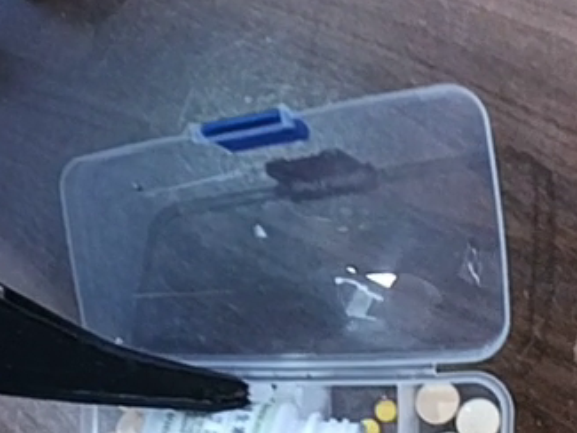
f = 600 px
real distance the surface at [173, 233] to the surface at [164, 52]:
6.9 cm
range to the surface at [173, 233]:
19.7 cm
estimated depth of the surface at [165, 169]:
20.3 cm
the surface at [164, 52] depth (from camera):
21.5 cm
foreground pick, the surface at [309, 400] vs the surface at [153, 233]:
the surface at [309, 400]
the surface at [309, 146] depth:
18.1 cm
